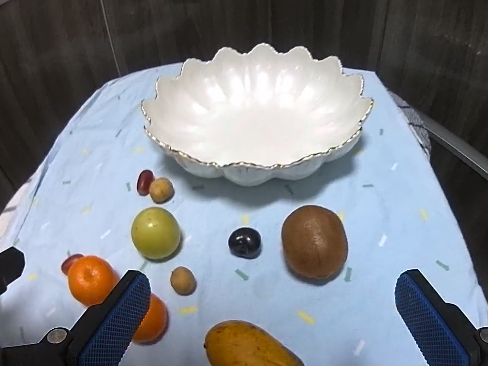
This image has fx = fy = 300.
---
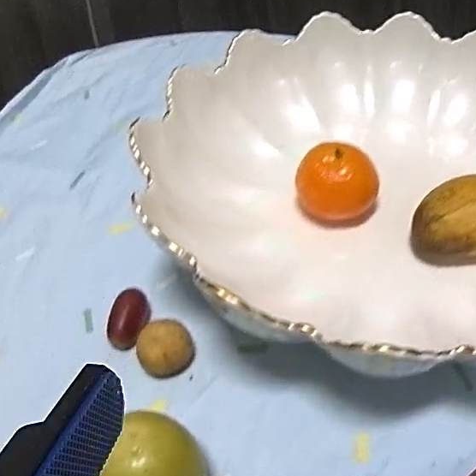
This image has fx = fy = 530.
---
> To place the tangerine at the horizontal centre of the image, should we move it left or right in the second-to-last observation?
Right.
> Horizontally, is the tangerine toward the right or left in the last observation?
Right.
